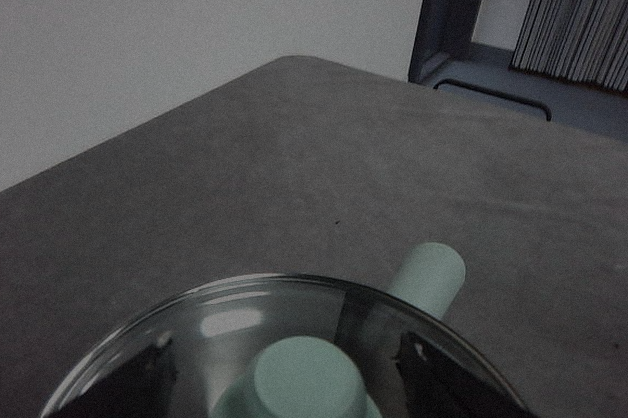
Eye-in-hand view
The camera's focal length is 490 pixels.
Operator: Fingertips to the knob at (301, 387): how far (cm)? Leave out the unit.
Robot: 0.9
